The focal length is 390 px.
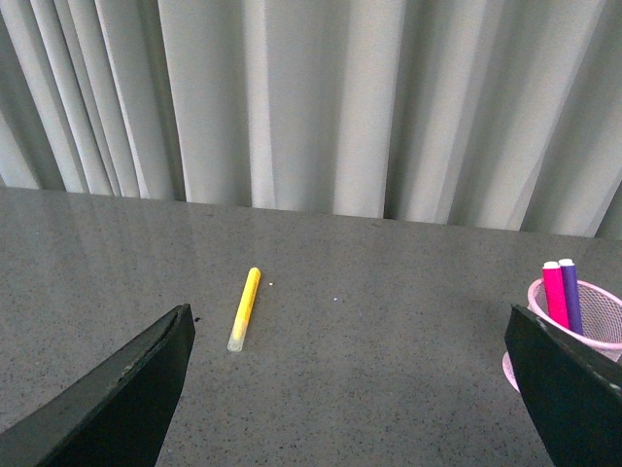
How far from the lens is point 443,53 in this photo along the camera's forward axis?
0.532m

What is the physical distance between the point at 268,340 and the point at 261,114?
355 mm

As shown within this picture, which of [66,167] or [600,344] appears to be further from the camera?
[66,167]

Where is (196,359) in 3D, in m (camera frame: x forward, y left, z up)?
(0.399, 0.118, -0.124)

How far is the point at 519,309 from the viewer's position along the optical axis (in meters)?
0.097

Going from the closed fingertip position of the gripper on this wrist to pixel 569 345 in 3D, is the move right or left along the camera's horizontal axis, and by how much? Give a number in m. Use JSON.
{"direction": "right", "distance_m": 0.046}

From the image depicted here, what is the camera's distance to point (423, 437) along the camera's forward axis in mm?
337

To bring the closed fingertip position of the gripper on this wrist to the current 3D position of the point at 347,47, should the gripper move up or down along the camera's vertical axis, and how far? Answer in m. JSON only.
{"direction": "up", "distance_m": 0.295}

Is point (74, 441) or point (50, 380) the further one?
point (50, 380)

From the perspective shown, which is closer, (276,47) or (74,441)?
(74,441)

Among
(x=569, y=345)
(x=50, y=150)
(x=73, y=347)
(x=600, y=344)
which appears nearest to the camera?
(x=569, y=345)

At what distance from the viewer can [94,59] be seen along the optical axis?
559mm

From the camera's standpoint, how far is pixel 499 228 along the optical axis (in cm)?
66.1

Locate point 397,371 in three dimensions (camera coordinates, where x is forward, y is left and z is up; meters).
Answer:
(0.397, -0.089, -0.136)

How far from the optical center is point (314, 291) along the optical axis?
0.500 m

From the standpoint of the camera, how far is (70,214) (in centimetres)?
65.0

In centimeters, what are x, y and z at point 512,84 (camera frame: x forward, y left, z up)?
(56.6, -29.7, 22.8)

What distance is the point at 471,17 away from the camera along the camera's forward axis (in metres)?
0.498

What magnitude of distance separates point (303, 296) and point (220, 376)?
0.150m

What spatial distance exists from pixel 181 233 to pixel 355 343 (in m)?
0.338

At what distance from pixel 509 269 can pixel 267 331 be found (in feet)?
1.208

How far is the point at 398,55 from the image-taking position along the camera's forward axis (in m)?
0.536

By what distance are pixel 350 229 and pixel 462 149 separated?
0.214 meters

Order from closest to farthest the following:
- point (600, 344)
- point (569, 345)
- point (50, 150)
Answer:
1. point (569, 345)
2. point (600, 344)
3. point (50, 150)

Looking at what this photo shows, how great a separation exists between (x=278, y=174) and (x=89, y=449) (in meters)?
0.611

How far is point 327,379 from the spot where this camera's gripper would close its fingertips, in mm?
306

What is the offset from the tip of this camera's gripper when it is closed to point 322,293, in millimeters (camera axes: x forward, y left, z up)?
(395, -6, -48)
